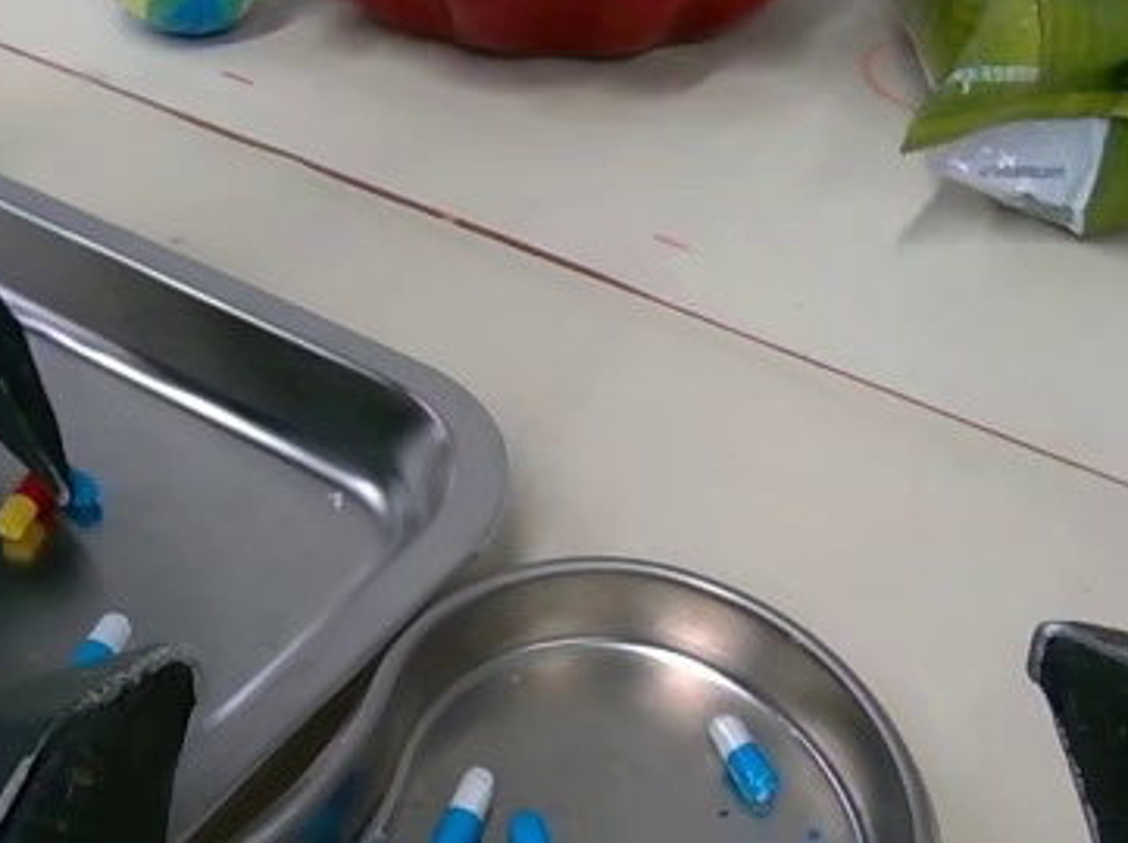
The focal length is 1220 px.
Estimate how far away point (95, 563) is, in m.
0.281
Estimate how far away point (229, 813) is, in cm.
21.8
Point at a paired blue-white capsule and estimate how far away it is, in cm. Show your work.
Pixel: (748, 772)
Edge pixels: (723, 716), (768, 806)
Size in pixels = √((768 − 723)² + (806 − 716)²) = 101 px
Actual size ≈ 2.0 cm
Distance from the camera = focal length × actual size ÷ size in pixels = 1220 × 2.0 ÷ 101 = 24.2 cm
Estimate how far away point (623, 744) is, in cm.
24.8
